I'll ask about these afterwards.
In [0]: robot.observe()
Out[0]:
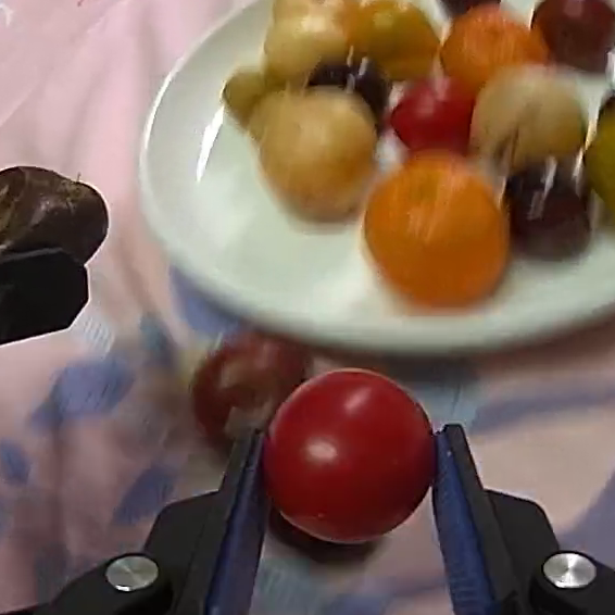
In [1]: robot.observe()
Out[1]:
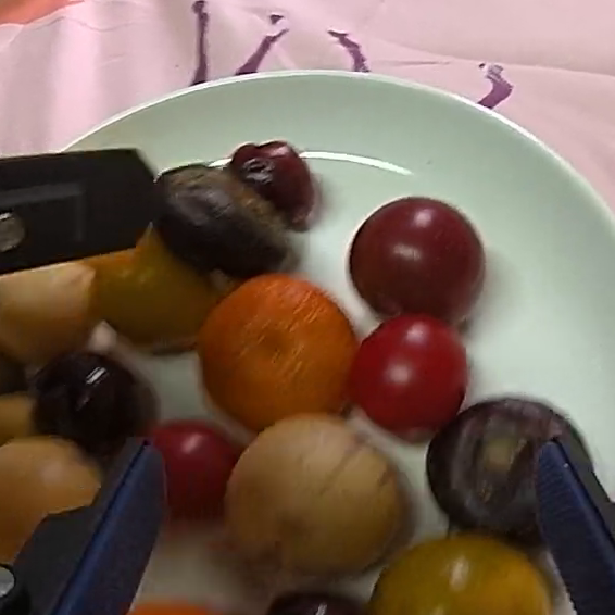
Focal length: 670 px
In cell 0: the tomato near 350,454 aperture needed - 0.030 m
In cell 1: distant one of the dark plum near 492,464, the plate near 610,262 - The plate
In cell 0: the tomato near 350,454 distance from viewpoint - 0.108 m
